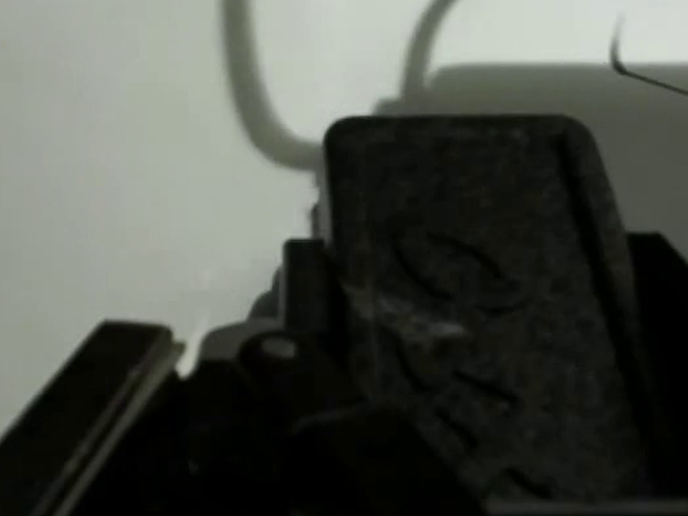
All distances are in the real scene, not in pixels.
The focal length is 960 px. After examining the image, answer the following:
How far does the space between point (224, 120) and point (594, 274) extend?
0.403 feet

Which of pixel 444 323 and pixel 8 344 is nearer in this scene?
pixel 444 323

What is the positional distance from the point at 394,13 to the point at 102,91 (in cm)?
8.7

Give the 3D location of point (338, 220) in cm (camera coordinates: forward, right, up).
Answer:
(15.6, -0.1, 0.6)

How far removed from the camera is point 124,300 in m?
0.210

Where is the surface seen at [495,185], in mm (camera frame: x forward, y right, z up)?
(162, 26, 12)

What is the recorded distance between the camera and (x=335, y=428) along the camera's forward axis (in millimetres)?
100

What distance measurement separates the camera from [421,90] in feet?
0.835

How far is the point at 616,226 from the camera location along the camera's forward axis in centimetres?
15.7

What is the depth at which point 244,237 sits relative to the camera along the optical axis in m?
0.221

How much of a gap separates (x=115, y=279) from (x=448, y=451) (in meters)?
0.105

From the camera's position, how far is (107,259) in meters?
0.216

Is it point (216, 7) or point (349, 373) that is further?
point (216, 7)

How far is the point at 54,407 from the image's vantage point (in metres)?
0.108

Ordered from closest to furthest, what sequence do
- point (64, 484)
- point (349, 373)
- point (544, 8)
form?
point (64, 484), point (349, 373), point (544, 8)

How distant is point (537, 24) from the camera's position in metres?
0.273

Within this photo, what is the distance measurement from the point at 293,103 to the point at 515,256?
0.112 metres

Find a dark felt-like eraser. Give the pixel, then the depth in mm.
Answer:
[477,209], 159 mm
